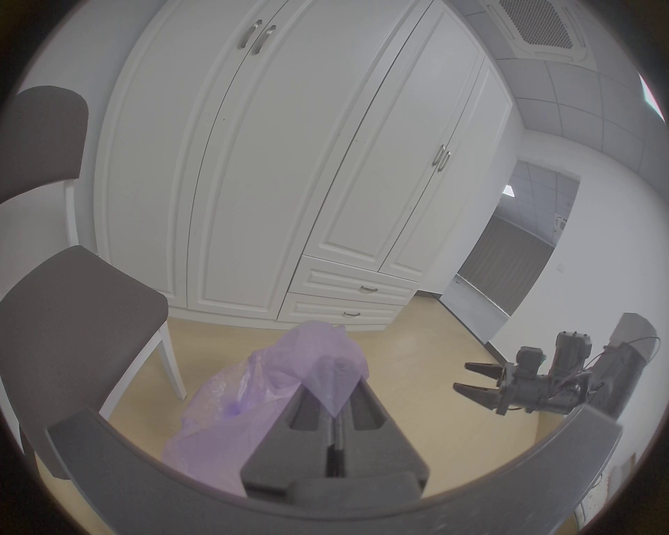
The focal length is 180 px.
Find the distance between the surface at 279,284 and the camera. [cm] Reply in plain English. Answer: The camera sees the surface at 279,284 at a depth of 71.4 centimetres.
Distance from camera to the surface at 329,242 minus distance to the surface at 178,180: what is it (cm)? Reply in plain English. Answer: The surface at 329,242 sits deeper in the scene than the surface at 178,180, by 30.6 centimetres.
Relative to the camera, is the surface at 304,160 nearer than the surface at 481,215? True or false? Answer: True
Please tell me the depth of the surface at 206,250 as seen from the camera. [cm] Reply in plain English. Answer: The photo places the surface at 206,250 at a depth of 53.4 centimetres.
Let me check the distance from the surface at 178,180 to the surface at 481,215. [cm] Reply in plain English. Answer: Taking depth into account, the surface at 178,180 and the surface at 481,215 are 273.5 centimetres apart.
